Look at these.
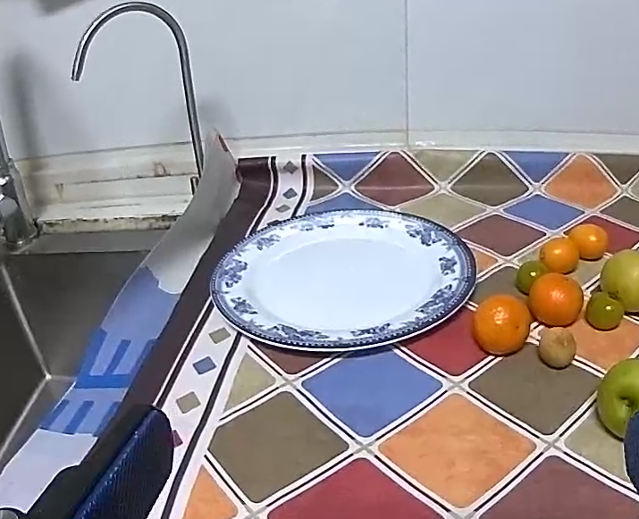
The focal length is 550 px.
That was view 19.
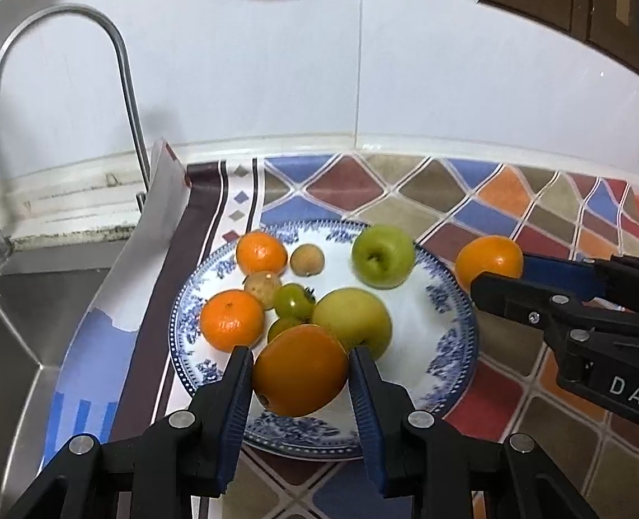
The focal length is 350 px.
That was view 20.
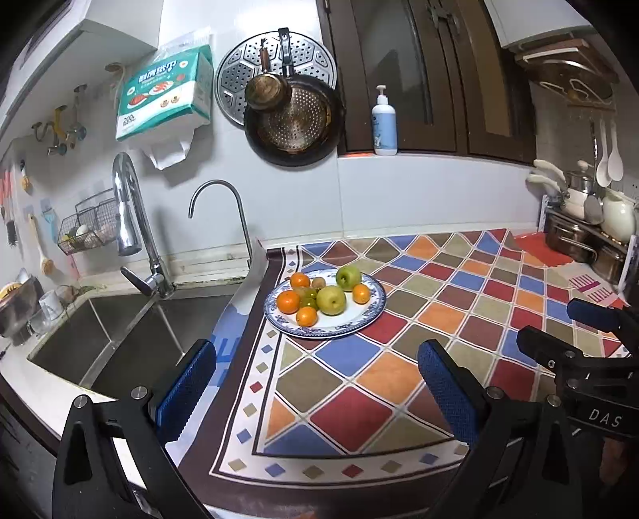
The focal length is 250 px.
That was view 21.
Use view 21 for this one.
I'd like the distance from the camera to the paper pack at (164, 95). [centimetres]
34.8
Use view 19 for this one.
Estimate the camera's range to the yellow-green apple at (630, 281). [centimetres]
36.1
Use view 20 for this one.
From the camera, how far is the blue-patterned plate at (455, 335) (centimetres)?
22.2
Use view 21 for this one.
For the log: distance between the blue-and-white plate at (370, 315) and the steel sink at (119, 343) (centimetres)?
53.3
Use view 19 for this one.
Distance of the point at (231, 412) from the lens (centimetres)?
34.2
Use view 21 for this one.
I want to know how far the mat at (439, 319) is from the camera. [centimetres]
36.2
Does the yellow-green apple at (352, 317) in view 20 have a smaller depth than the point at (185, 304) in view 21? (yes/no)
Yes
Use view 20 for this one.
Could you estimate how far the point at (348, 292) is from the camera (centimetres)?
20.5
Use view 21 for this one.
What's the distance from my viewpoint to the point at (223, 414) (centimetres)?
24.6
